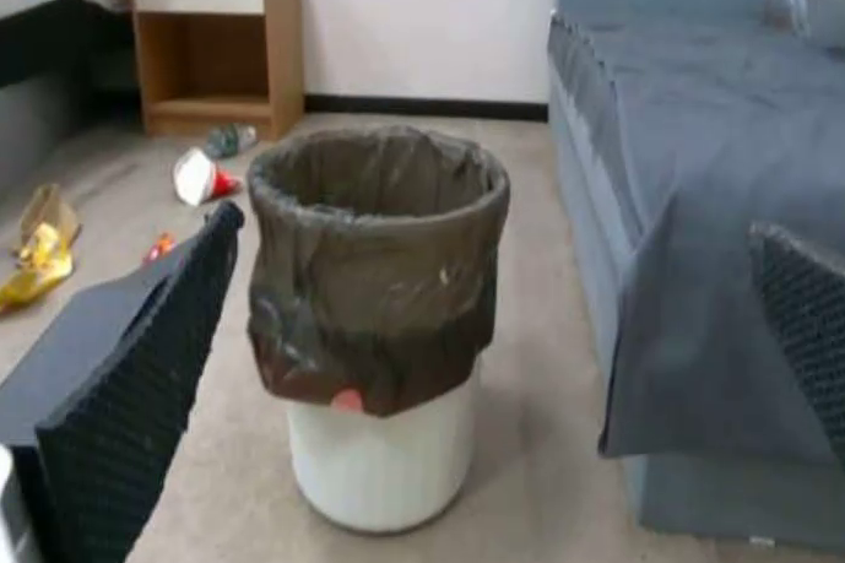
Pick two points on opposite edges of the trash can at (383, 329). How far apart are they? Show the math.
Actual size ≈ 22.9 cm
Edge pixels: (248, 329), (492, 329)
Size in pixels = 492 - 248 = 244 px
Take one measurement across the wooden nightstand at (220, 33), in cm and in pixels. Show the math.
Actual size ≈ 44.0 cm
Edge pixels: (135, 36), (301, 31)
Size in pixels = sqrt((301 - 135)^2 + (36 - 31)^2) = 166 px
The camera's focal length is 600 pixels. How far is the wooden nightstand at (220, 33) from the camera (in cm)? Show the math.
Depth = focal length * actual size / size in pixels = 600 * 44.0 / 166 = 159.0 cm
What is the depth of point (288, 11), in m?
1.705
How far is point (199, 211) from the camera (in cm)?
124.4
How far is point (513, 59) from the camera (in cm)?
185.1
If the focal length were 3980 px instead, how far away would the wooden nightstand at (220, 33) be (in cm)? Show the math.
Depth = focal length * actual size / size in pixels = 3980 * 44.0 / 166 = 1054.9 cm
